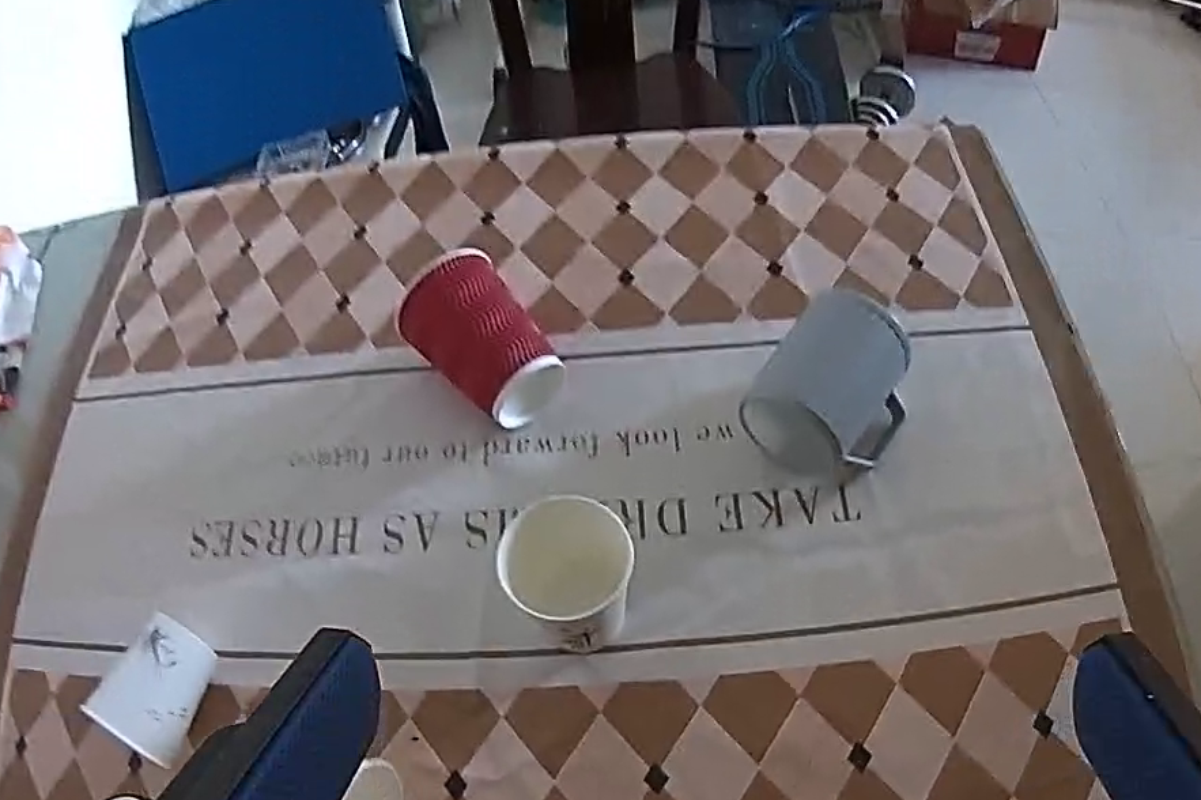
Prompt: Is the white cup @ x=569, y=570 less than 6 cm in width? Reply YES or NO.
Response: NO.

Prompt: Against the white cup @ x=569, y=570, is the grey mug down or up in the picture?
Response: up

Prompt: Is the red ribbed cup @ x=480, y=335 narrow enough to grasp if the fingers open to 4.9 cm? Reply YES or NO.
Response: NO.

Prompt: Where is the grey mug relative to the red ribbed cup @ x=480, y=335 in the image, left or right?
Response: right

Prompt: I'm trying to figure out the layout here. Is the grey mug on the left or the right of the white cup @ x=569, y=570 in the photo?
Response: right

Prompt: Compared to the white cup @ x=569, y=570, which way vertically is the red ribbed cup @ x=480, y=335 in the image, down or up?
Response: up

